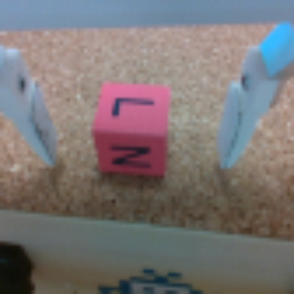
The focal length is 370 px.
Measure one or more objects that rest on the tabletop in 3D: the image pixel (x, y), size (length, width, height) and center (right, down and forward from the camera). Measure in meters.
pink letter cube: [131, 120], [0.036, 0.034, 0.036], [-0.006, -0.008, 0.194] m

